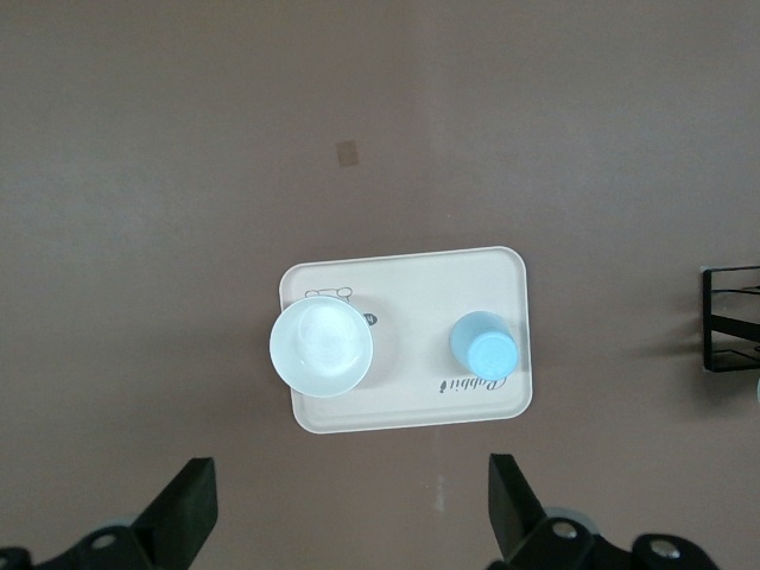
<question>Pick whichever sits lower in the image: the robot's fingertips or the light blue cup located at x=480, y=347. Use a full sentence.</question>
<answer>The robot's fingertips are lower in the image.</answer>
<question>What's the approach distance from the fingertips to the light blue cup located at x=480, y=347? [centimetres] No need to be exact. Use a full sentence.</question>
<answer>The gripper's remaining advance to be level with the light blue cup located at x=480, y=347 is 32 cm.</answer>
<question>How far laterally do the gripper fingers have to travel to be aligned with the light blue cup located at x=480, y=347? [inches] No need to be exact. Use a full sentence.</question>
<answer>To line the gripper up with the light blue cup located at x=480, y=347, it needs to move 4 in to the right.</answer>
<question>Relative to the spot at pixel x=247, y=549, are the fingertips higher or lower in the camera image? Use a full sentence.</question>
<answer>In the camera image, the fingertips appear higher than the spot at pixel x=247, y=549.</answer>
